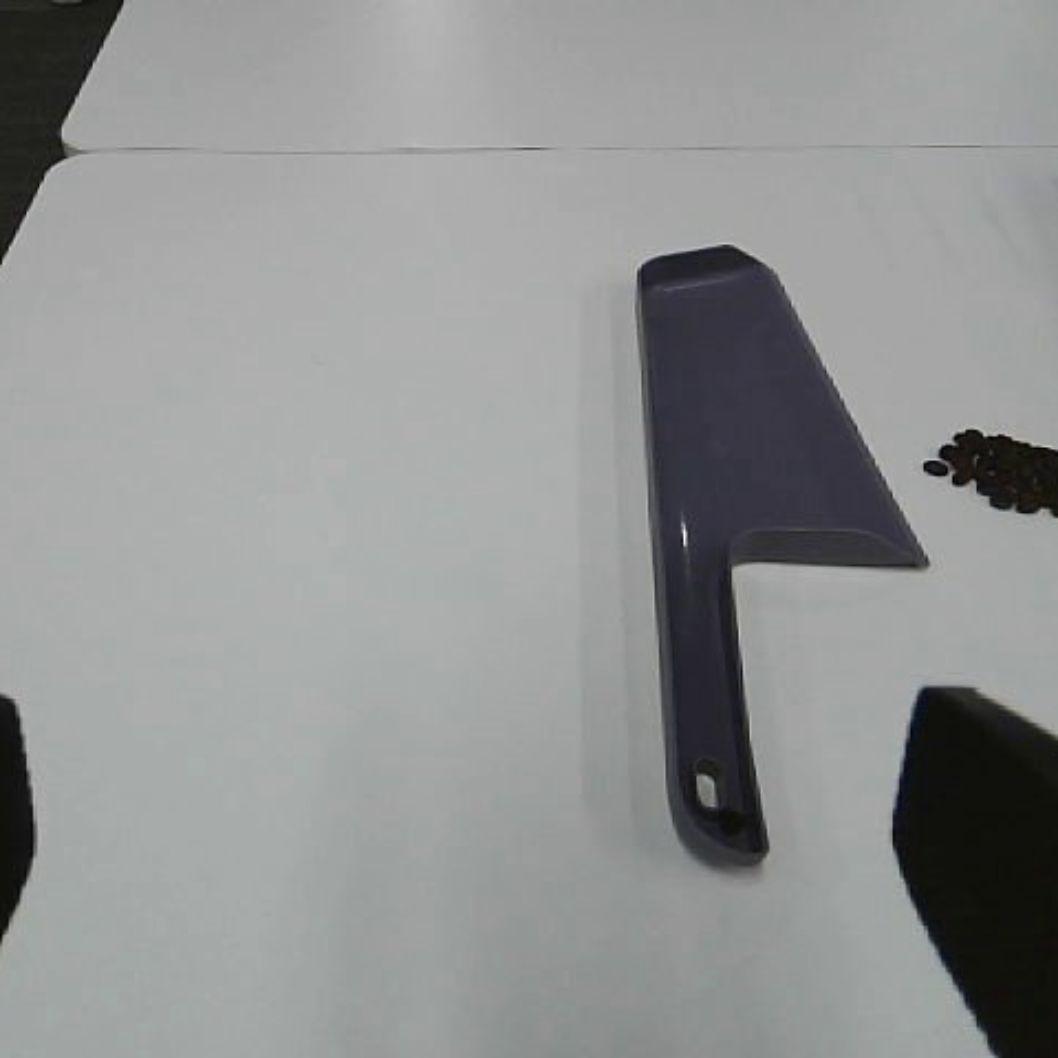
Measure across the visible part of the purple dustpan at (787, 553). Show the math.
Real span: about 11.5 cm
Edge pixels: (652, 560), (923, 547)
Span in pixels = sqrt((923 - 652)^2 + (560 - 547)^2) = 271 px
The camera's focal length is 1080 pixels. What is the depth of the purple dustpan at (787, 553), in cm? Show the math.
Distance from the camera = focal length * real span / span in pixels = 1080 * 11.5 / 271 = 45.8 cm
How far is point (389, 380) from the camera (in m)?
0.533
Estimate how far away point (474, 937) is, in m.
0.360
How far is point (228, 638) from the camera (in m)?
0.437
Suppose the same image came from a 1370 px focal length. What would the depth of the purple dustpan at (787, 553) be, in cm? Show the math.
Distance from the camera = focal length * real span / span in pixels = 1370 * 11.5 / 271 = 58.1 cm
